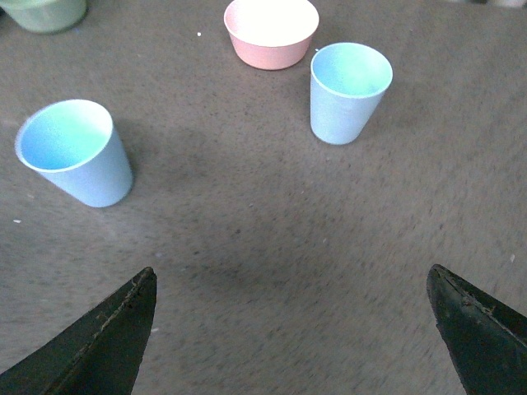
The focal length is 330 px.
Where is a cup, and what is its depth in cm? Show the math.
Location: (352, 74)
Edges: (351, 43), (351, 141)
Span in pixels = 141 - 43 = 98 px
Actual span ≈ 9.8 cm
Depth = focal length × actual span / span in pixels = 330 × 9.8 / 98 = 33.0 cm
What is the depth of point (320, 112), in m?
0.33
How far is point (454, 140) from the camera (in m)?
0.38
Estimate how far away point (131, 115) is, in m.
0.39
